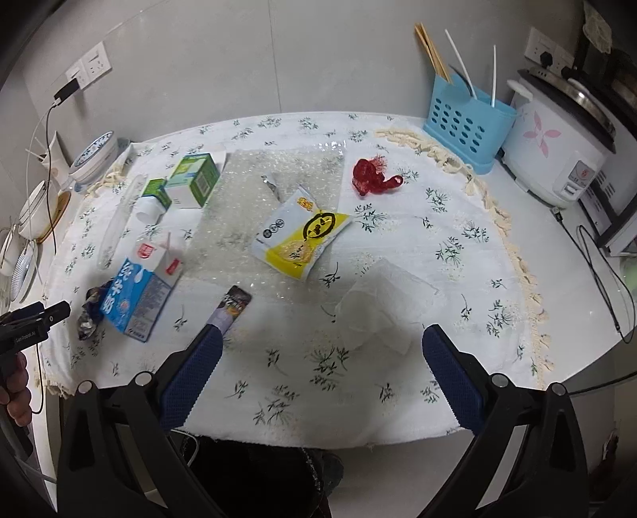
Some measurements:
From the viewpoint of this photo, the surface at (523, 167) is 31.3 cm away.
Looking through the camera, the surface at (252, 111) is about 43.7 cm away.
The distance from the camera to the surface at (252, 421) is 18.4 cm.
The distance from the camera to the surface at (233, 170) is 35.2 cm.
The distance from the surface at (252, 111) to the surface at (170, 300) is 41.0 cm.
